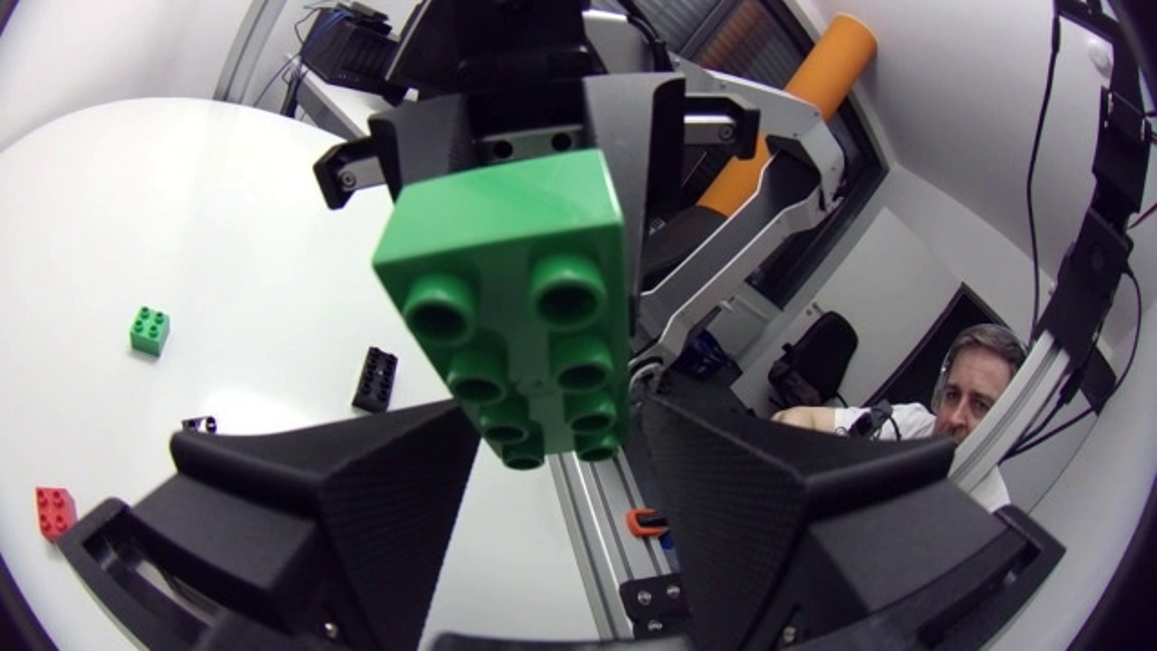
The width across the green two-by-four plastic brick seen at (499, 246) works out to 1.1 in.
